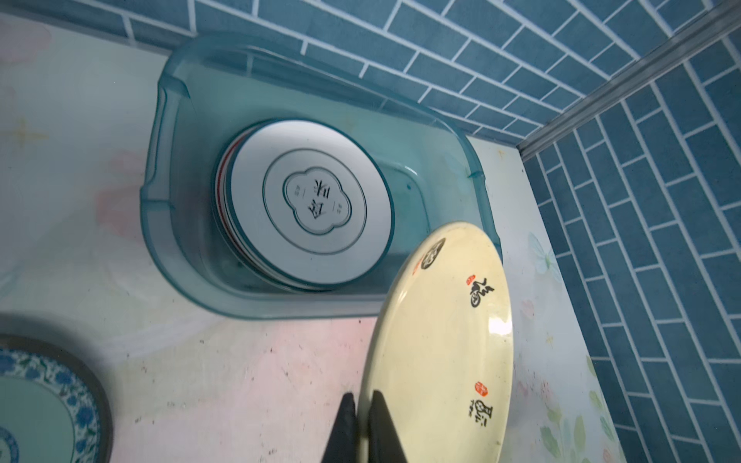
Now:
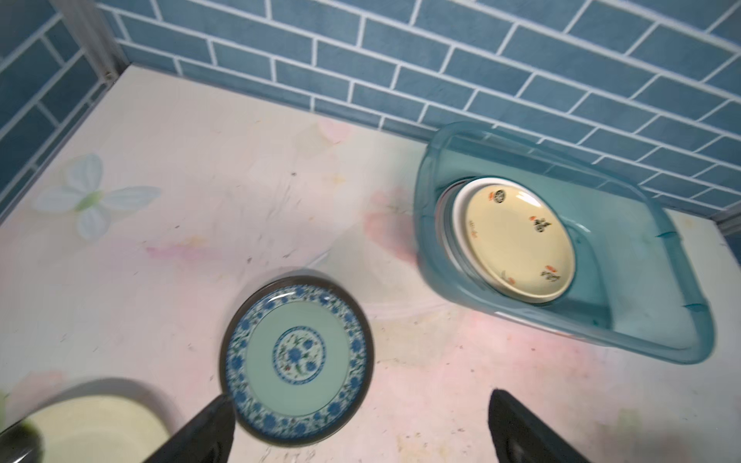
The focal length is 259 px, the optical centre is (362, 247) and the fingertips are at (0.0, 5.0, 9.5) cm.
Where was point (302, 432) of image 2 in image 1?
out of view
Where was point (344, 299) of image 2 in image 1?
[44, 354]
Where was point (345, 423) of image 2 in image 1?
out of view
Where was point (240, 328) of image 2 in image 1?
out of view
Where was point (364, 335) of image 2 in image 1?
[94, 398]
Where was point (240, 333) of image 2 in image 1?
out of view
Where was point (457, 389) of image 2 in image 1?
[266, 405]
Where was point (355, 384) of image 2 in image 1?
out of view
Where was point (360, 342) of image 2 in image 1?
[91, 409]
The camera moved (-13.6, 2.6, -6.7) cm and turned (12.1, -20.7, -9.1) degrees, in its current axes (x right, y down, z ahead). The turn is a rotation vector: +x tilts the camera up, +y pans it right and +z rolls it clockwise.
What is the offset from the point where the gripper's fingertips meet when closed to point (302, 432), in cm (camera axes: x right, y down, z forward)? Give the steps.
Same point in image 1: out of view, so can't triangulate
Depth ≈ 24.3 cm
Right of the camera ≈ -5.6 cm
Down from the camera ≈ 16.2 cm
From the fingertips = (right, down, depth) − fingertips = (-5.6, 16.2, 24.3) − (0.0, 5.0, 9.5) = (-5.6, 11.2, 14.8) cm
Would closing now pinch that exact spot? no
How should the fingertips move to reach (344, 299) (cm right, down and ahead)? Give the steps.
Same point in image 1: (44, 354)
Lens distortion: small
With the camera's turn undone = (44, 354) rotated by (-12.1, 20.7, 9.1) degrees = (185, 345)
Parallax in x = 185 − 344 = -159 px
Pixels from centre = 185 − 362 = -177 px
Depth = (focal length × move right − pixels from centre × move ahead) ÷ parallax = (259 × (-13.6) − (-177) × (-6.7)) ÷ (-159) = (-3522.4 − 1185.9) ÷ (-159) = -4708.3 ÷ (-159) = 29.6 cm
Right of the camera ≈ -2.1 cm
Down from the camera ≈ 5.6 cm
From the fingertips = (right, down, depth) − fingertips = (-2.1, 5.6, 29.6) − (0.0, 5.0, 9.5) = (-2.1, 0.6, 20.1) cm
Would closing now pinch that exact spot? no
